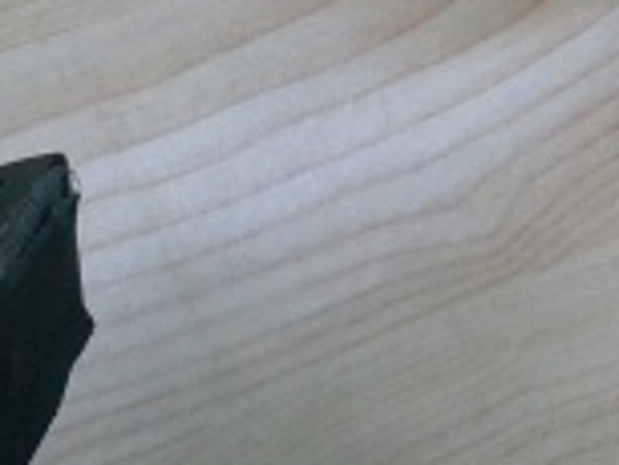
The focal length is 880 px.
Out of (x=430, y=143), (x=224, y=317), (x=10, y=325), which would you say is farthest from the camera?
(x=430, y=143)

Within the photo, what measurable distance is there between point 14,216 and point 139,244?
71mm

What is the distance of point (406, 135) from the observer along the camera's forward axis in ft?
0.582

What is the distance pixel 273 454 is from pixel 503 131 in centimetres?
8.1

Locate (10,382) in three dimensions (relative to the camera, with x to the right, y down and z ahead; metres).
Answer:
(-0.028, 0.014, 0.083)

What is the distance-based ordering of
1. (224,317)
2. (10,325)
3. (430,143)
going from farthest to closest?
1. (430,143)
2. (224,317)
3. (10,325)

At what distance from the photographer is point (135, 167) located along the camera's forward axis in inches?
6.58

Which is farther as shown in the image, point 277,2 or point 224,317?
point 277,2

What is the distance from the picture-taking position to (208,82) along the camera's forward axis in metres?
0.178

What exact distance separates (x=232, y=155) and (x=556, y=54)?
0.248 ft

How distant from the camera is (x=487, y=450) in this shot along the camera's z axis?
15.0 centimetres

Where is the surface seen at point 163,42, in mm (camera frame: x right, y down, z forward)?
(-30, -39, 181)

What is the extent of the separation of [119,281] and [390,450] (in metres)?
0.056

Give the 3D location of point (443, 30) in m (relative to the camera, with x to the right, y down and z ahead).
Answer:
(0.029, -0.044, 0.191)

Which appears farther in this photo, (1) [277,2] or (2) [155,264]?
(1) [277,2]

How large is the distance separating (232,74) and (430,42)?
0.044 metres

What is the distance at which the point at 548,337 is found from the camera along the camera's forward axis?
0.528ft

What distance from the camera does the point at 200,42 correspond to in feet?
0.598

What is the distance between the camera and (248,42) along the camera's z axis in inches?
7.22

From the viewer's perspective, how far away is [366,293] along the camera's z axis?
0.161m

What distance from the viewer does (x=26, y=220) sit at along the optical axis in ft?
0.297

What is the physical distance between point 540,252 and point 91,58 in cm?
9.7
